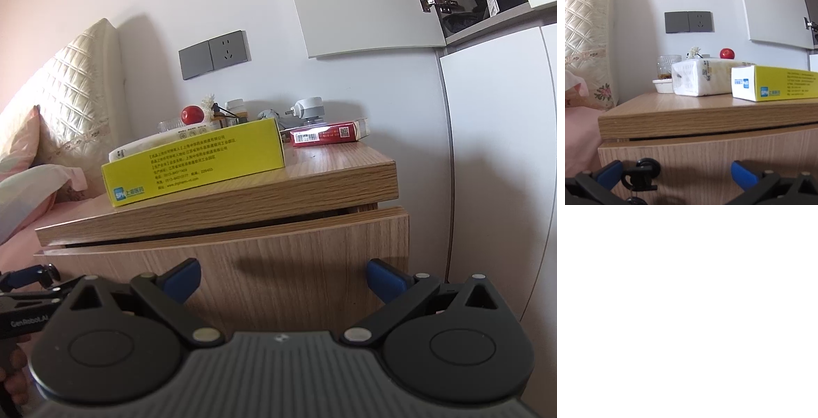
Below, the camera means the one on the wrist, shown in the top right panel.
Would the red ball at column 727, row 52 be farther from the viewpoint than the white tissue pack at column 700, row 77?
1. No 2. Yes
2
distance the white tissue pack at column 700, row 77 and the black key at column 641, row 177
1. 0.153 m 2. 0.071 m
1
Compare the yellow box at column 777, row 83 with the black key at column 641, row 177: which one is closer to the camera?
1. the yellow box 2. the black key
2
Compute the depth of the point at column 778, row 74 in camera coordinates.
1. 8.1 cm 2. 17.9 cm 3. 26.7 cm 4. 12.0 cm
2
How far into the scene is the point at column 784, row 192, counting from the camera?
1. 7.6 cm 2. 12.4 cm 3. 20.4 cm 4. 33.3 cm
1
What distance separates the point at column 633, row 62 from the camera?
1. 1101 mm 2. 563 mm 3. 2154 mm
2
